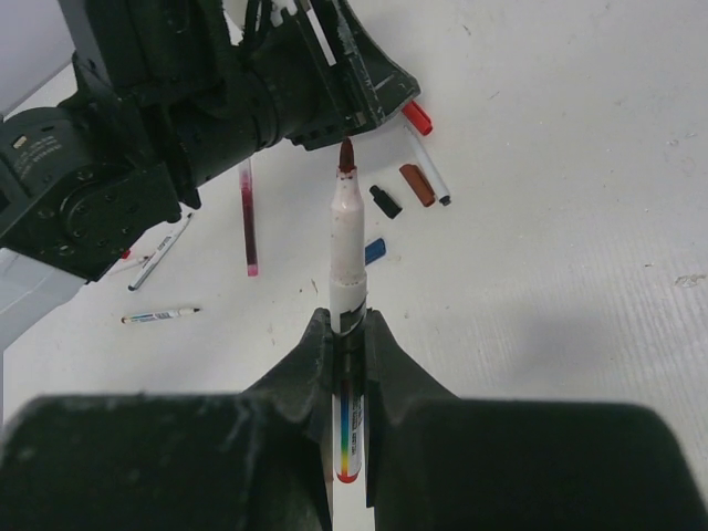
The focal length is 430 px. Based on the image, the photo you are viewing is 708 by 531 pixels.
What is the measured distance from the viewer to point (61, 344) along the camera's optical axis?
61.2 cm

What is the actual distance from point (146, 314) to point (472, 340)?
1.281 ft

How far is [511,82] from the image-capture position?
347 mm

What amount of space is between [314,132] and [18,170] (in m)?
0.184

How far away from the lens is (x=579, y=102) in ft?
1.054

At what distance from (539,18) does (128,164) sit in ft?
1.069

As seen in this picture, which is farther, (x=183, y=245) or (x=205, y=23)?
(x=183, y=245)

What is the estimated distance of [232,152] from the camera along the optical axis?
26.0 cm

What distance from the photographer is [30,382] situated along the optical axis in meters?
0.641

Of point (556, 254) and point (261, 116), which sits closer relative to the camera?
point (261, 116)

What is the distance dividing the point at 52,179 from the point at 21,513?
216 mm

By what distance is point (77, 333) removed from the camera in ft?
1.953

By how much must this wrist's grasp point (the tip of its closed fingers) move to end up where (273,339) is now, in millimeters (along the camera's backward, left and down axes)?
(-283, 81, 53)

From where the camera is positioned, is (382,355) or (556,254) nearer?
(382,355)

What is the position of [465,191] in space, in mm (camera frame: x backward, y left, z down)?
(-355, -90, -63)

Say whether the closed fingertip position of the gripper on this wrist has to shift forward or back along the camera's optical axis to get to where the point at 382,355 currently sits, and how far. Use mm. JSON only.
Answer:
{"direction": "back", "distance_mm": 50}

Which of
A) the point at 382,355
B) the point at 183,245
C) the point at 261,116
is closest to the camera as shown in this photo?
the point at 382,355

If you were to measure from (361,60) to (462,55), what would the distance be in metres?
0.127

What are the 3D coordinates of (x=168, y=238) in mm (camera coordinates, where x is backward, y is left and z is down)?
(-515, 225, -36)

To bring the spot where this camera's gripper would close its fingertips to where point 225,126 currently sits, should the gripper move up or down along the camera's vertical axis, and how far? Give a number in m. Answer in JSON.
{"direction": "up", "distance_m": 0.100}

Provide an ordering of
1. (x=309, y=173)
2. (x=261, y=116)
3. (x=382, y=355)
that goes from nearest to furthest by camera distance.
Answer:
1. (x=382, y=355)
2. (x=261, y=116)
3. (x=309, y=173)

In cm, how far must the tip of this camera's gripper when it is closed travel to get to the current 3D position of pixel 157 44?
16.1

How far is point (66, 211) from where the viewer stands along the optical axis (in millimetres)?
205

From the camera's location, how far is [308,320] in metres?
0.416

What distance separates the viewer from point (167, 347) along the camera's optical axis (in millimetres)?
505

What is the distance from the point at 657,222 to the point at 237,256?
1.244 feet

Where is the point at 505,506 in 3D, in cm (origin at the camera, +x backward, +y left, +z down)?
(-3.0, -1.0, 1.7)
